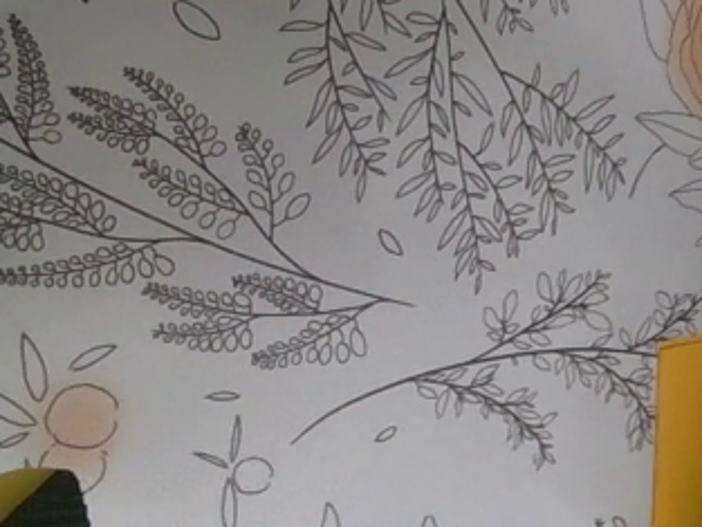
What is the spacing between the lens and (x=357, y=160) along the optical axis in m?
0.14

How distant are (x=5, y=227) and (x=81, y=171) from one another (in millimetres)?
13

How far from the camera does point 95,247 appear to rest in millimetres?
130

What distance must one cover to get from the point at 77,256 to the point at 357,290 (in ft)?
0.15

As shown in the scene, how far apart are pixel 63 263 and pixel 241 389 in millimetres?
34

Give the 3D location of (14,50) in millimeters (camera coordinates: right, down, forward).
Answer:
(-46, -29, 120)

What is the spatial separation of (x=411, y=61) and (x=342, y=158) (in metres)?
0.02

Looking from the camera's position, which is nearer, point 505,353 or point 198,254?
point 198,254

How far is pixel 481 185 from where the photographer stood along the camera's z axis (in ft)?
0.49

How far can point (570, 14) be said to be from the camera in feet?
0.49

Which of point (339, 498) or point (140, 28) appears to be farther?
point (339, 498)

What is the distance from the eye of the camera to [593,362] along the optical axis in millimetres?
167

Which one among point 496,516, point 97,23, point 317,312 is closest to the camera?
point 97,23

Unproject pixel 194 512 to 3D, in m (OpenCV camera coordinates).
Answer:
(-0.025, 0.040, 0.145)

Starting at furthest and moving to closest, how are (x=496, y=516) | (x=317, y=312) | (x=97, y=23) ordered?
(x=496, y=516) > (x=317, y=312) > (x=97, y=23)

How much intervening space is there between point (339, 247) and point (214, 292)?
0.070 feet

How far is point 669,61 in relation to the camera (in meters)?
0.16

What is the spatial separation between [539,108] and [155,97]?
0.215 feet

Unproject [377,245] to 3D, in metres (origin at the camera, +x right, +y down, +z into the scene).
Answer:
(0.005, -0.003, 0.145)

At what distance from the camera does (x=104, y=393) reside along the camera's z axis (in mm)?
135

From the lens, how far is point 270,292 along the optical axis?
0.14m

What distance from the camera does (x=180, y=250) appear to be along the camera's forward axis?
0.13 metres

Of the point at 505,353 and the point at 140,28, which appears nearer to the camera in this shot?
the point at 140,28
